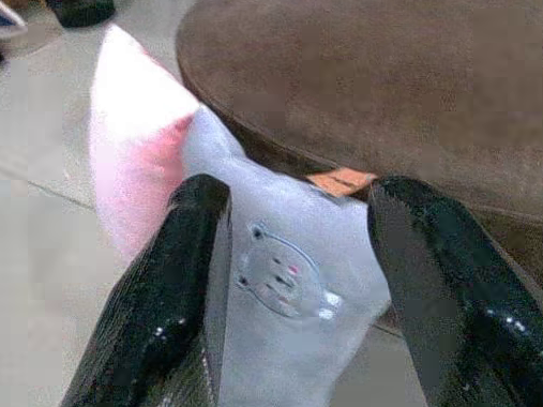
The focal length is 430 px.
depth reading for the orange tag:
0.37 meters
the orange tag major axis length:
0.05 meters
